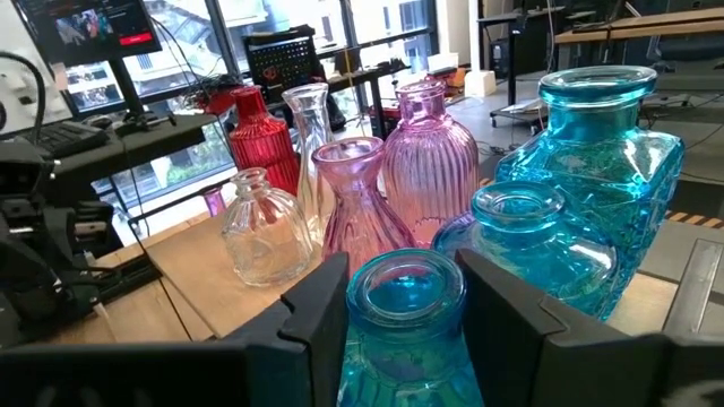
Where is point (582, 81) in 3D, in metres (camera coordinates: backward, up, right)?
(-0.165, 0.055, 0.096)

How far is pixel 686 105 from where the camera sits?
8.877 feet

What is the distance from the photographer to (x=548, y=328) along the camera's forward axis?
0.206 ft

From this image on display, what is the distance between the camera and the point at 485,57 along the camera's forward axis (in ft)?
15.067

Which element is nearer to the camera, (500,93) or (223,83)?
(223,83)

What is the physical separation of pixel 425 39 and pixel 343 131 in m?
2.240

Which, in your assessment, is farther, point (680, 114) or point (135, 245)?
point (680, 114)

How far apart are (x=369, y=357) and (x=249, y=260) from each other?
0.655 feet

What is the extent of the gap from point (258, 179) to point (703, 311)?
273 millimetres

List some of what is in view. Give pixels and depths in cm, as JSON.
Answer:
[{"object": "small teal vase", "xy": [402, 322], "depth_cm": 8.6}]

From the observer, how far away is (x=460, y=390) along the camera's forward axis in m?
0.093

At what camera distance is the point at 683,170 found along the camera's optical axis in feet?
7.264

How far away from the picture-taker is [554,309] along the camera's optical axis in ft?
0.228

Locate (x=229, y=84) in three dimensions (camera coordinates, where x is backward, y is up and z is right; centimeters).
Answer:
(-247.2, 81.1, -95.3)

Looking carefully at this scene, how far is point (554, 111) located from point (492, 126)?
3662 millimetres

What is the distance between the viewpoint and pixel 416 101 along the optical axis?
0.702 feet

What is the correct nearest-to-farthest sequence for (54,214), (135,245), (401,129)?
1. (401,129)
2. (54,214)
3. (135,245)

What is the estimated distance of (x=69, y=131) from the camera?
941 mm
